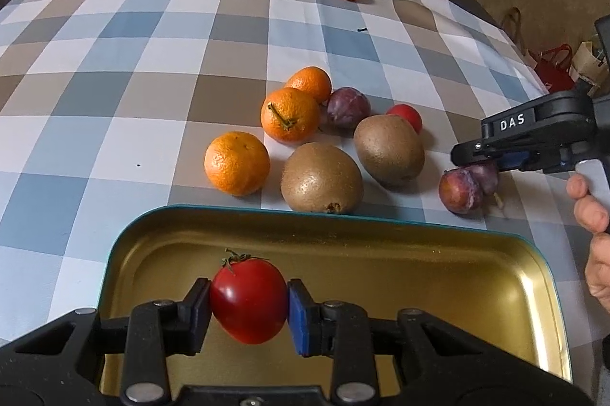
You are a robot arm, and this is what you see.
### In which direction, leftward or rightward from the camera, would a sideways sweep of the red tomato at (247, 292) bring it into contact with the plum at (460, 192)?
rightward

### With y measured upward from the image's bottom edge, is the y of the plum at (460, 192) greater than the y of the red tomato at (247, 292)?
yes

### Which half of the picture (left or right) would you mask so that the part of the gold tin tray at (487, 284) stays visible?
left

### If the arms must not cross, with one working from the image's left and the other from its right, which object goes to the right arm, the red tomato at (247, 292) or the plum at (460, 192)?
the plum

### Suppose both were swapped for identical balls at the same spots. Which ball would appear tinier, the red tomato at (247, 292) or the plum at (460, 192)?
the plum

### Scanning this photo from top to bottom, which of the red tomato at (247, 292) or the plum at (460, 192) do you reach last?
the red tomato

